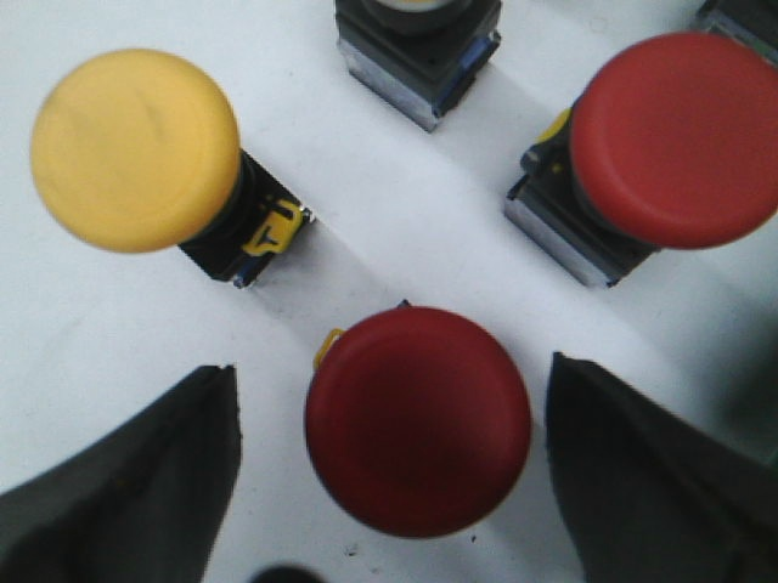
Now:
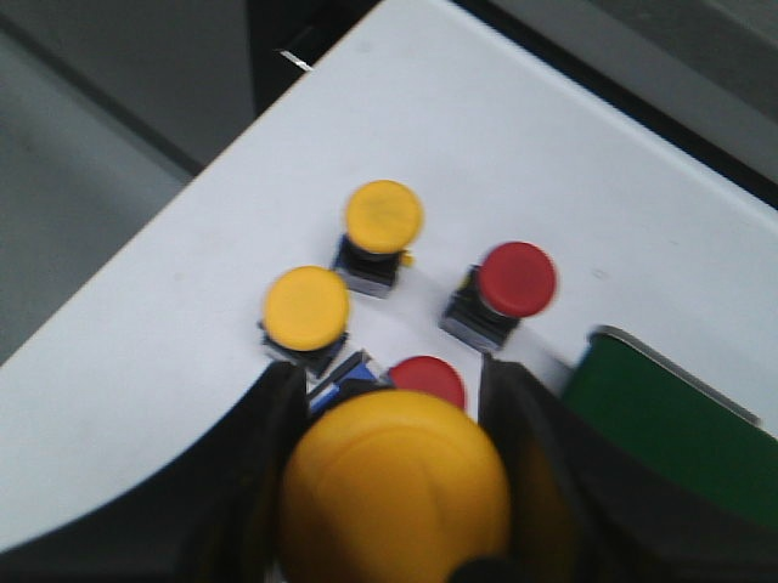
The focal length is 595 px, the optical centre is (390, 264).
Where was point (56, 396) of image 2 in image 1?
[17, 109]
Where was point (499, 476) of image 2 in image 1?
on the gripper
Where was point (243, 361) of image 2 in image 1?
[307, 81]
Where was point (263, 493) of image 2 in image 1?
on the gripper
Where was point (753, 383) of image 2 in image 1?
out of view
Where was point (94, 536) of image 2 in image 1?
on the gripper
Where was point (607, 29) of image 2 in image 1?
out of view
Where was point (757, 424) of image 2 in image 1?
out of view
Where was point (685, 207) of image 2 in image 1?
out of view
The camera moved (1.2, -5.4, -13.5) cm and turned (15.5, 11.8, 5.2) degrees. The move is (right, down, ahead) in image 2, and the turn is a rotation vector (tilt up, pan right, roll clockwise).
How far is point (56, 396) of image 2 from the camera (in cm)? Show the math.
Match in image 1: (17, 109)
Lens distortion: small
Without the rotation = (17, 109) rotated by (-15.5, -11.8, -5.2) degrees = (-175, 307)
Disparity in x = -175 - 56 = -231 px
Pixels from centre = -175 - 390 = -565 px
Depth = (focal length · move right - pixels from centre · move ahead) / disparity = (595 · 1.2 - (-565) · (-13.5)) / (-231) = (714 - 7627.5) / (-231) = -6913.5 / (-231) = 29.9 cm
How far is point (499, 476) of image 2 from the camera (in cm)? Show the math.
Match in image 1: it moves with the camera, so can't triangulate
Estimated depth ≈ 9.9 cm
